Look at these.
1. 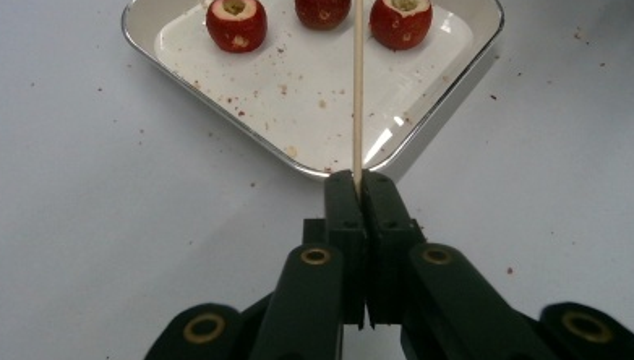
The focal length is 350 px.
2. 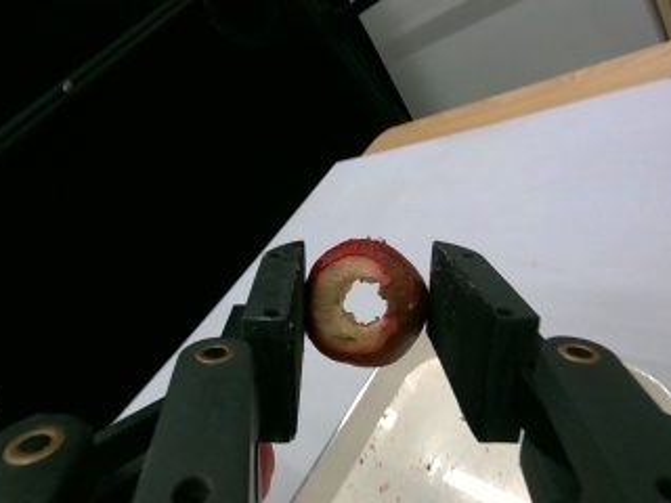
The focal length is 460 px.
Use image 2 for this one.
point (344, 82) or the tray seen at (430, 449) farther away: Point (344, 82)
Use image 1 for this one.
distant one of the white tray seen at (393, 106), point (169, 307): The white tray seen at (393, 106)
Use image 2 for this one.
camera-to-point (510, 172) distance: 36.0 centimeters
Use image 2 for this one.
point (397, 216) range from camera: 42.8 centimeters
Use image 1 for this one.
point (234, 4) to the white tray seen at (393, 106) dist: 9.2 centimeters
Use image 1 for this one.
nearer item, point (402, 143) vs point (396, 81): Point (402, 143)
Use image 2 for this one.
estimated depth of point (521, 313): 7.0 centimeters
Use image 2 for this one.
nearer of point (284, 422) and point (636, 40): Point (284, 422)
